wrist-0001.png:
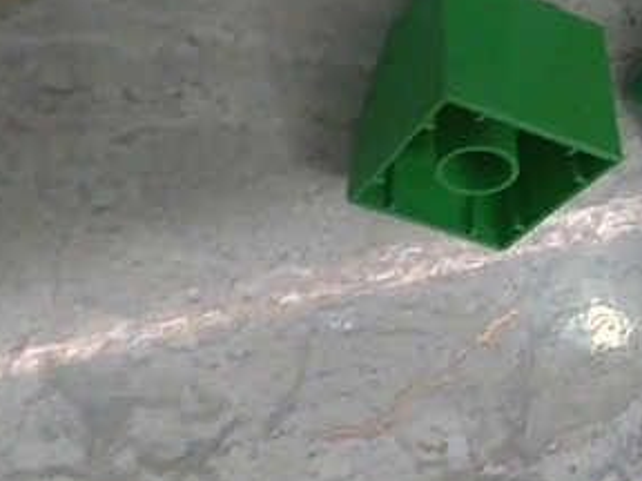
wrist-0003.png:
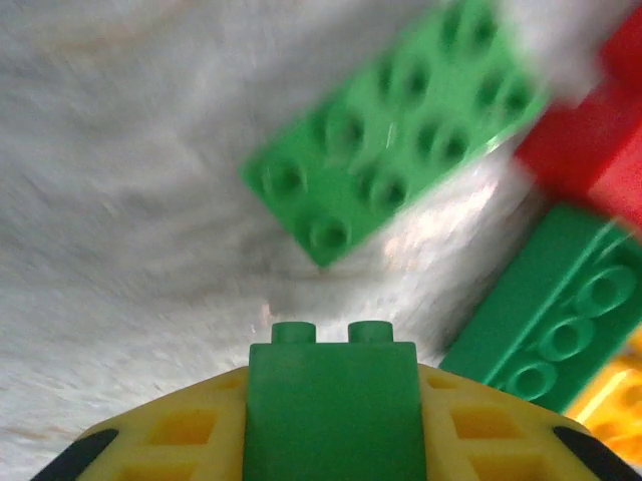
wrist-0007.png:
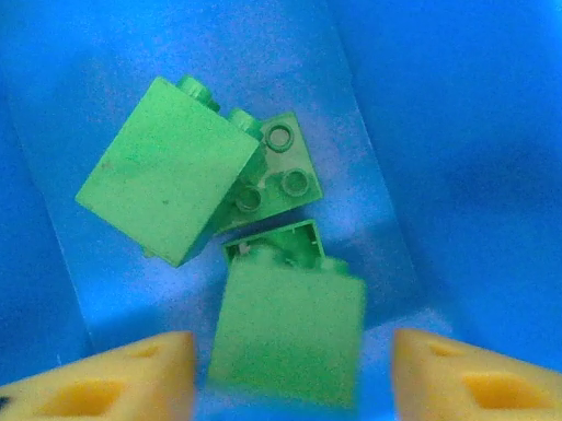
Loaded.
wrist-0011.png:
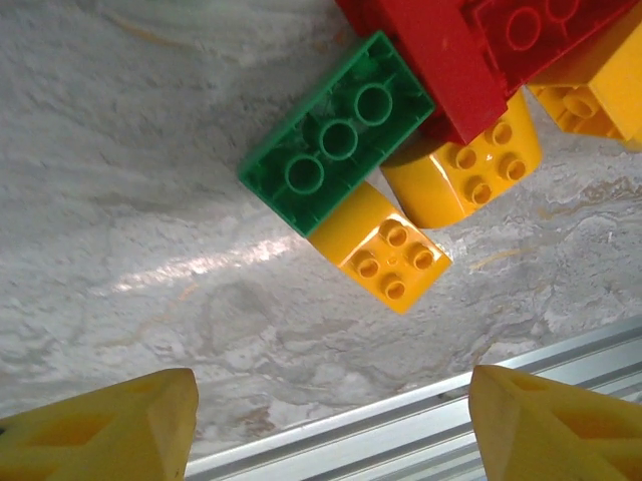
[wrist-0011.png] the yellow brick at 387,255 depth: 15 centimetres
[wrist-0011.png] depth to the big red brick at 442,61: 12 centimetres
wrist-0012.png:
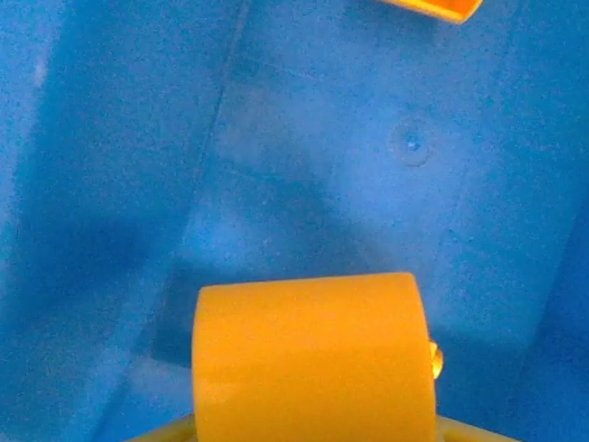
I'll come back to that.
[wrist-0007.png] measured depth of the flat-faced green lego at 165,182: 11 centimetres
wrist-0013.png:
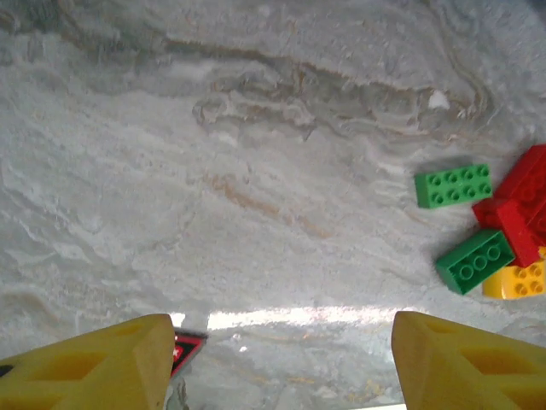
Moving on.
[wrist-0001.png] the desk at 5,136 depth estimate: 14 centimetres
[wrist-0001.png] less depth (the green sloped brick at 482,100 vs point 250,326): The green sloped brick at 482,100
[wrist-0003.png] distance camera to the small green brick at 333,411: 7 centimetres
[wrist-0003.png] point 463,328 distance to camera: 13 centimetres
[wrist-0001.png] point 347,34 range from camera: 15 centimetres
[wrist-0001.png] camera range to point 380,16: 15 centimetres
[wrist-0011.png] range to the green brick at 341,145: 13 centimetres
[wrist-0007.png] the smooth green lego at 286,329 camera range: 10 centimetres
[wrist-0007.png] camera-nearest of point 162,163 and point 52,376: Point 52,376
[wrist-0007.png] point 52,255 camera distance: 16 centimetres
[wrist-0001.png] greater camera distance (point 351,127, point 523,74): Point 351,127
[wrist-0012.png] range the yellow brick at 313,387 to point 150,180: 6 centimetres
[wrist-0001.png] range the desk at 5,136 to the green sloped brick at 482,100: 8 centimetres
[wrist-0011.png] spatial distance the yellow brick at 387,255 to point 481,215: 6 centimetres
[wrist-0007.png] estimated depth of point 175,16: 16 centimetres
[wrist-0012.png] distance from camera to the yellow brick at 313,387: 7 centimetres
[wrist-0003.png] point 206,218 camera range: 11 centimetres
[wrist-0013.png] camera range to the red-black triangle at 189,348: 29 centimetres
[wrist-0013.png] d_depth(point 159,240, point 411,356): 21 centimetres
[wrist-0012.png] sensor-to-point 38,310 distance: 7 centimetres
